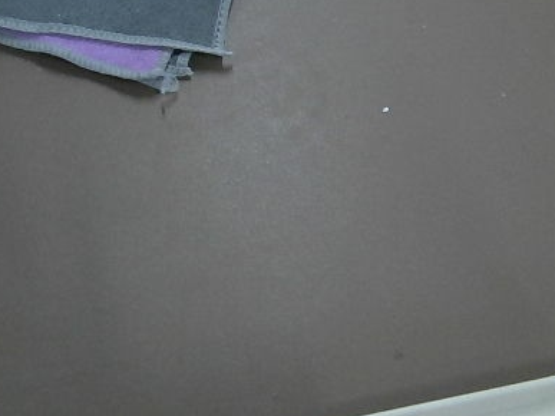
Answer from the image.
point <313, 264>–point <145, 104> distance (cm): 11
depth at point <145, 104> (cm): 32
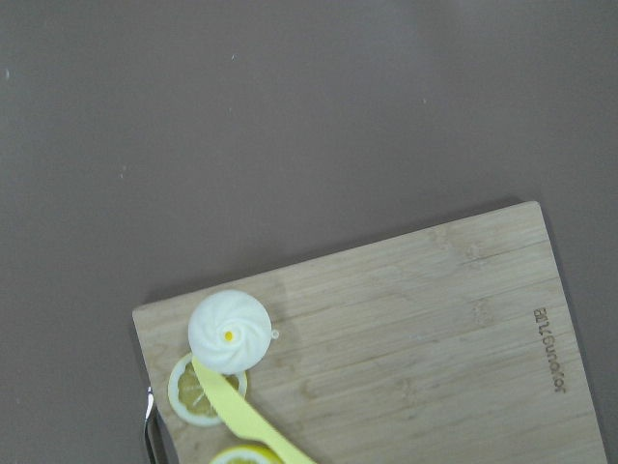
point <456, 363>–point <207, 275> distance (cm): 21
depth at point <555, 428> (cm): 35
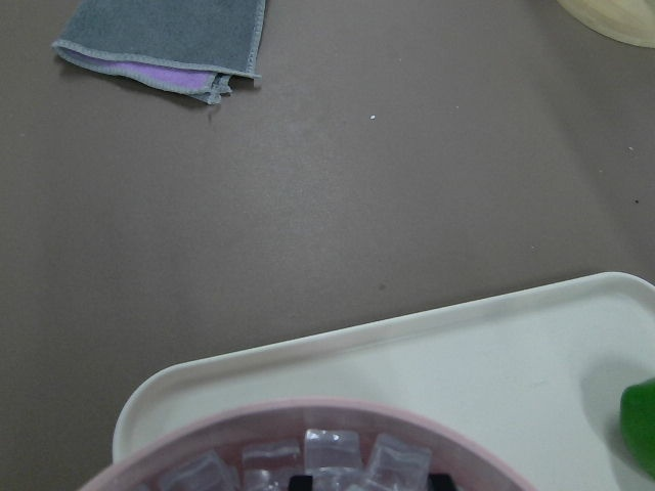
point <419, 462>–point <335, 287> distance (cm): 11
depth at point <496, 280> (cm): 28
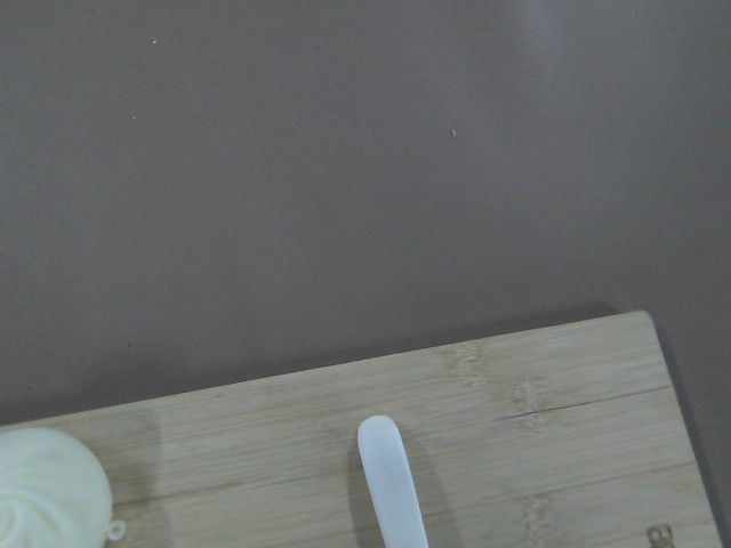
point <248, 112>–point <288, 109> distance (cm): 2
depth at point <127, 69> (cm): 27
